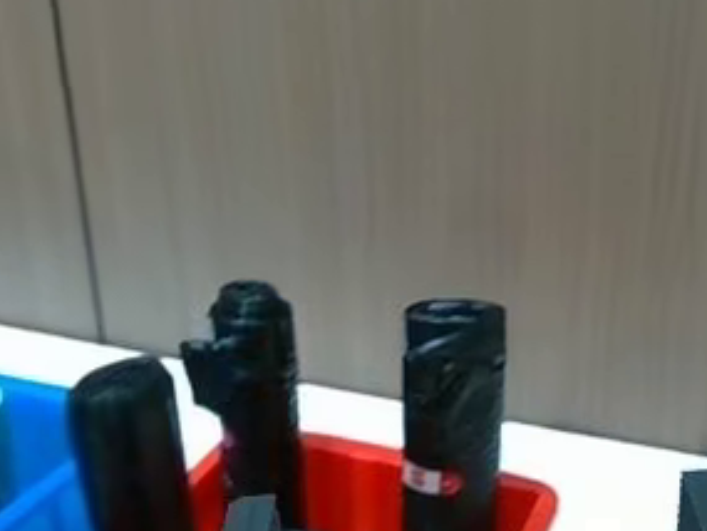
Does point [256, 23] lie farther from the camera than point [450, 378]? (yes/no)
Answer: yes
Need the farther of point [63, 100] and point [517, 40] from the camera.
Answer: point [63, 100]
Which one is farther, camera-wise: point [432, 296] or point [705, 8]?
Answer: point [432, 296]
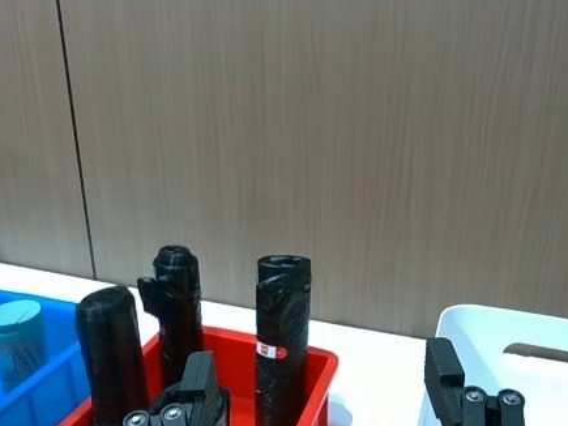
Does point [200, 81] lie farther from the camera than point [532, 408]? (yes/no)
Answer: yes
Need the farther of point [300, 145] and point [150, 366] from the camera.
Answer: point [300, 145]
